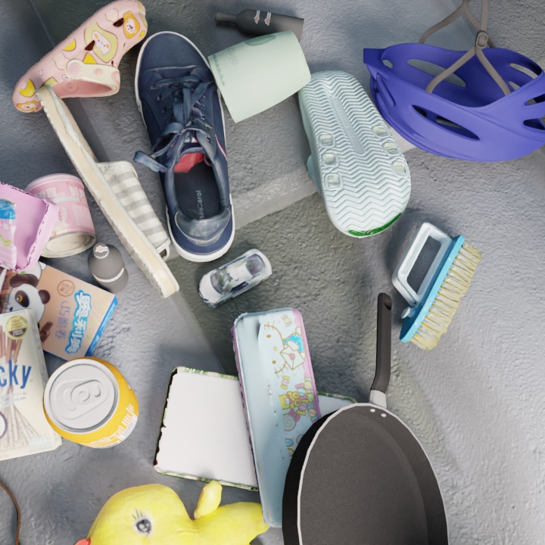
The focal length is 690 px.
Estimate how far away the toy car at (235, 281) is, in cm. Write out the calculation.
Edge pixels: (200, 296), (268, 259)
Real size across the view: about 8.8 cm
Size in pixels = sqrt((268 - 200)^2 + (296 - 259)^2) = 77 px
Distance = focal length * real size / size in pixels = 690 * 8.8 / 77 = 78.9 cm
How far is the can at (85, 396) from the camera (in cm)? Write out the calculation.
Edge pixels: (43, 402), (138, 402)
Real size across the view: about 9.4 cm
Size in pixels = 138 - 43 = 95 px
Distance = focal length * real size / size in pixels = 690 * 9.4 / 95 = 68.3 cm
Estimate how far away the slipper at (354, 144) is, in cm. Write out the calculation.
Edge pixels: (315, 72), (385, 229)
Real size across the view: about 20.3 cm
Size in pixels = sqrt((385 - 315)^2 + (229 - 72)^2) = 172 px
Distance = focal length * real size / size in pixels = 690 * 20.3 / 172 = 81.4 cm
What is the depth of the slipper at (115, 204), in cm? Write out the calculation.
Edge pixels: (48, 86), (178, 290)
Real size across the view: about 26.7 cm
Size in pixels = sqrt((178 - 48)^2 + (290 - 86)^2) = 242 px
Distance = focal length * real size / size in pixels = 690 * 26.7 / 242 = 76.1 cm
